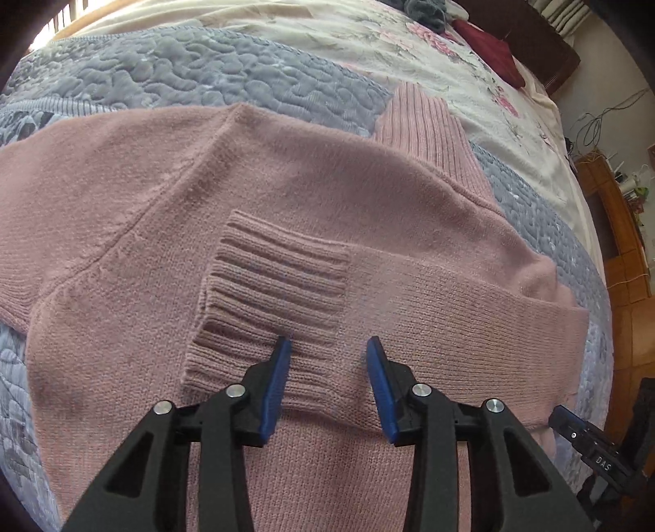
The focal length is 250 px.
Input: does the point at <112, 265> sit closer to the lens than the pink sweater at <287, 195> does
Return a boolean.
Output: True
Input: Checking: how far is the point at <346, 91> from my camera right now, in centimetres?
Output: 19.3 centimetres
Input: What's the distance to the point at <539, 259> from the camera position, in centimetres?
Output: 20.5 centimetres
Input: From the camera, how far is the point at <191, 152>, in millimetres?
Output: 118 millimetres
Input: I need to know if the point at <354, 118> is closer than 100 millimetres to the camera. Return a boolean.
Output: False
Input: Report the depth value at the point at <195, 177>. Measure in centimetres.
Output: 11.4 centimetres
